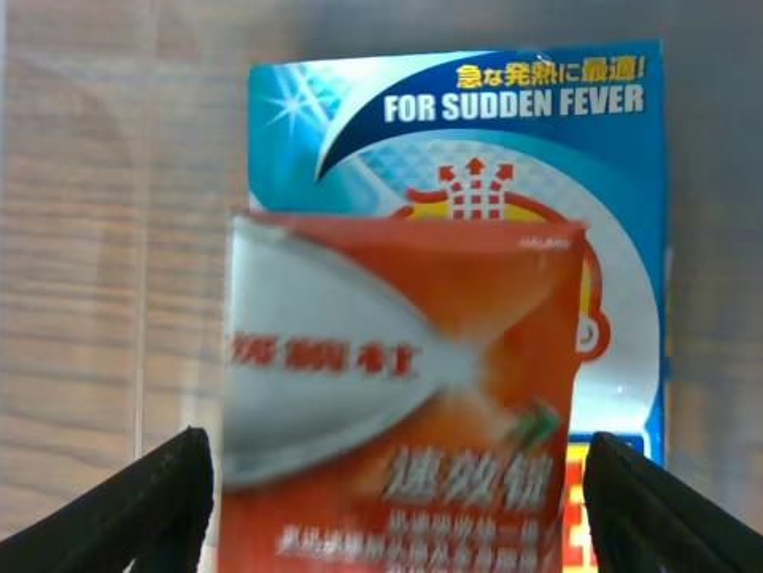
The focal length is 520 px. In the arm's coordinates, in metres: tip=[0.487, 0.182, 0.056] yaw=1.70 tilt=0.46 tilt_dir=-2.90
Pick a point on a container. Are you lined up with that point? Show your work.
Container: at (100, 167)
Where the gripper would land: (396, 473)
Offset right in the image ≈ -0.099 m
Offset up in the image ≈ 0.073 m
Image right, in the arm's axes = (cos(yaw), sin(yaw)) = (cos(1.70), sin(1.70)) = (-0.129, 0.992)
Image up, in the arm's axes = (-sin(yaw), cos(yaw)) = (-0.992, -0.129)
Move = offset right · image right + offset up · image up = -0.099 · (-0.129, 0.992) + 0.073 · (-0.992, -0.129) = (-0.060, -0.108) m
New position = tip + move = (0.487, 0.182) + (-0.060, -0.108) = (0.427, 0.074) m
Length of the move = √((-0.060)² + (-0.108)²) = 0.124 m
Lined up (within 0.02 m)? 0.124 ≥ 0.02, so no
